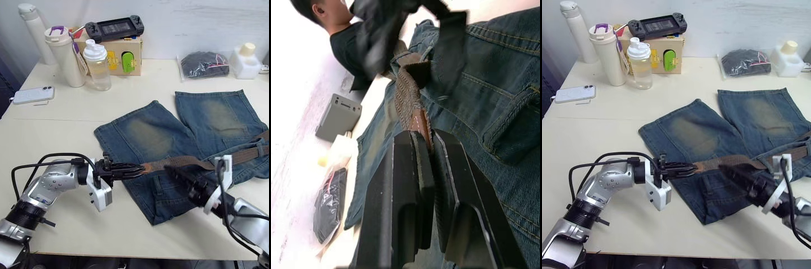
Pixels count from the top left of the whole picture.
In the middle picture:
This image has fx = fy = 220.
does pixel (425, 216) sit closer to the lens than the person at (346, 51) does
yes
Is pixel (303, 81) farther from the camera than pixel (441, 237), or is it the other way around?
pixel (303, 81)
What's the distance from my viewpoint to pixel (310, 204)?
638 mm
Find the depth of pixel (311, 108).
867 mm
Pixel (427, 212) nearer to the lens than pixel (355, 222)?
yes
